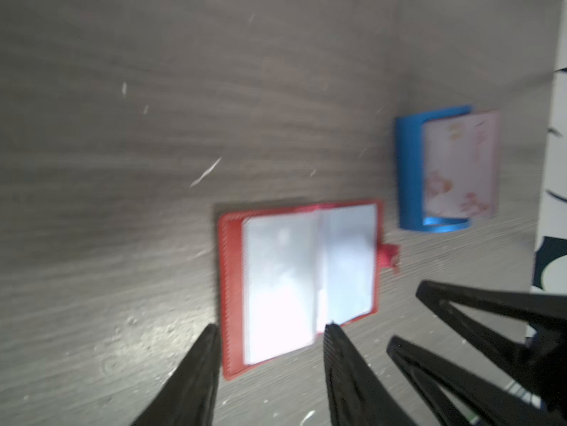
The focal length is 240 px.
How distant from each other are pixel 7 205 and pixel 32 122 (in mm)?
35

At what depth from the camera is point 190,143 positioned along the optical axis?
0.440 feet

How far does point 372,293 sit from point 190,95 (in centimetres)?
22.5

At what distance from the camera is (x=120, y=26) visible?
0.360 ft

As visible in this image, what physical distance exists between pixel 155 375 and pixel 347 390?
12.1cm

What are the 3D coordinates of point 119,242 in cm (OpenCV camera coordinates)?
(-8.6, 1.4, 12.0)

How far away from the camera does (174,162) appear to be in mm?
130

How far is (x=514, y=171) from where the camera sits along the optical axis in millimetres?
420

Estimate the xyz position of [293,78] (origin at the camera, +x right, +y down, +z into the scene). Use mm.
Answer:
(7, -89, 167)

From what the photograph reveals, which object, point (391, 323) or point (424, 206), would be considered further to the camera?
point (391, 323)

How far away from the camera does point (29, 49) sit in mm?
93

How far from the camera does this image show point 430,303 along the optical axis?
0.17 metres

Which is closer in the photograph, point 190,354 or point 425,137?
point 190,354

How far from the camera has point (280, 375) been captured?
19.0cm

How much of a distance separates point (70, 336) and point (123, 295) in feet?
0.09

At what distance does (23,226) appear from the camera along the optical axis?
99 millimetres

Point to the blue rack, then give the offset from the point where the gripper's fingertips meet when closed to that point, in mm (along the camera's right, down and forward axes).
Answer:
(407, 173), offset (125, -84, 138)

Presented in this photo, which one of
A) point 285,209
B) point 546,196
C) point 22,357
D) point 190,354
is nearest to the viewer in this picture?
point 190,354
